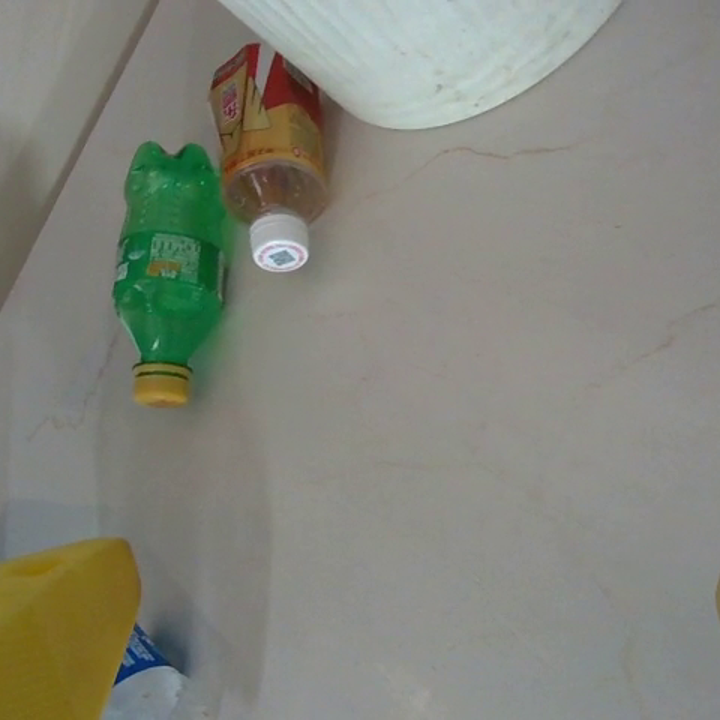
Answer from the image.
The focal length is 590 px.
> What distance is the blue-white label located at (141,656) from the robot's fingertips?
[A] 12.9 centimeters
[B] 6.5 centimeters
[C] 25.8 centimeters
[C] 25.8 centimeters
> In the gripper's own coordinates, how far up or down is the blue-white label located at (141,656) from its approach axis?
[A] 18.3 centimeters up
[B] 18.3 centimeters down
[B] 18.3 centimeters down
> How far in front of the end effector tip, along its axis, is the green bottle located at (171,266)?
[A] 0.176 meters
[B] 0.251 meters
[B] 0.251 meters
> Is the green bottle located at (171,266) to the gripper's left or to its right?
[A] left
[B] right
[A] left
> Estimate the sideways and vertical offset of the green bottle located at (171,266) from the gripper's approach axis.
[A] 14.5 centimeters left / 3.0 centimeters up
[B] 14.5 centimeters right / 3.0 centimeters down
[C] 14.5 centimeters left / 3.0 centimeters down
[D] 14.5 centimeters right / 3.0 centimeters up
[C] 14.5 centimeters left / 3.0 centimeters down
